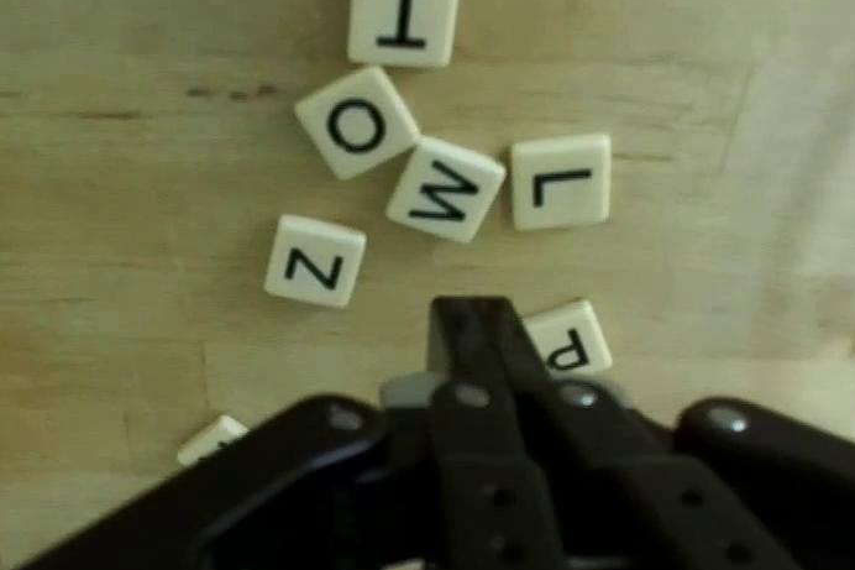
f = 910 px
Q1. Tell me the width of the tile at (353, 115) in the real world. Give it in cm. Digits only.
A1. 1.9

Q2. distance camera the tile at (353, 115)
Give it in cm. Digits only.
A2. 17.3

